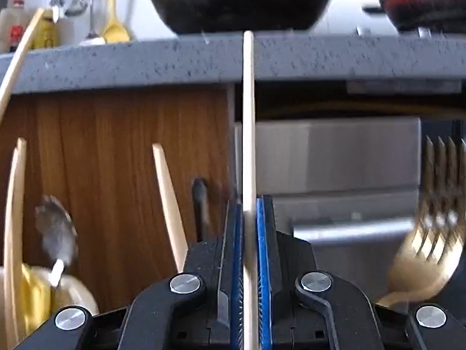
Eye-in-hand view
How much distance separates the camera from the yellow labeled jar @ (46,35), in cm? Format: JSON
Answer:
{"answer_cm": 84.9}
